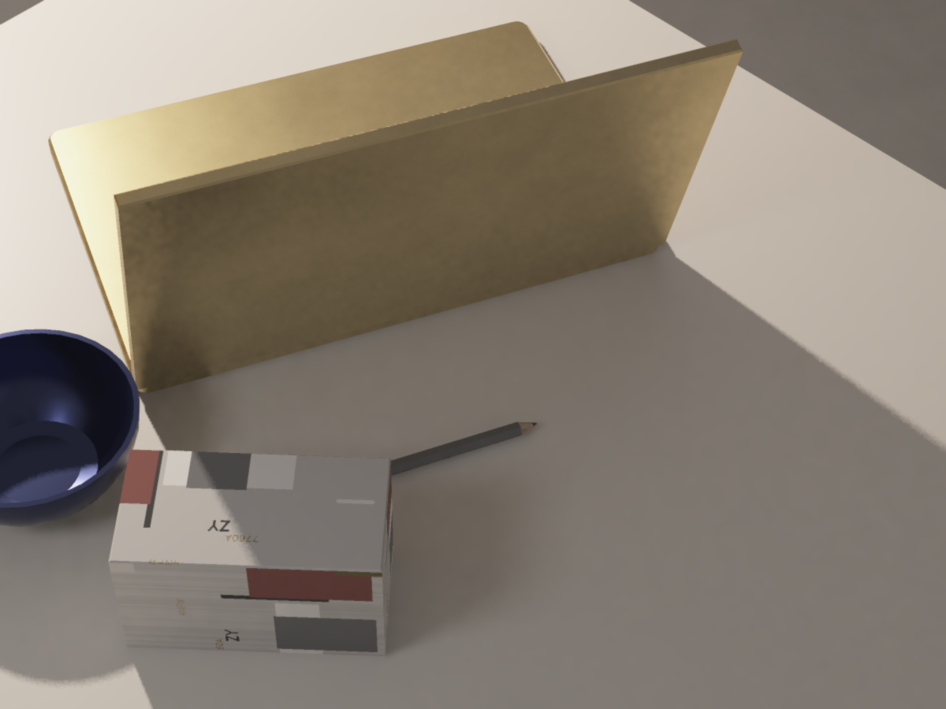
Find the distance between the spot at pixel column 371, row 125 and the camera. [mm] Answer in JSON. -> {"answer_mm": 1191}
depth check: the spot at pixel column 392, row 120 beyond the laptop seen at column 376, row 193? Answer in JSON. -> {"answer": true}
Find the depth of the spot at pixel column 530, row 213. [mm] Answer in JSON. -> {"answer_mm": 1034}
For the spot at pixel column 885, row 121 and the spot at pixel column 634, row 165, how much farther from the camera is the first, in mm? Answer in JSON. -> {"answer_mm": 1336}
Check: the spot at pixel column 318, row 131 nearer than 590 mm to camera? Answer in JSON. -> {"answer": false}
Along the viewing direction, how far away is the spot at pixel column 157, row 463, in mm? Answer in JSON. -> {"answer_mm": 938}
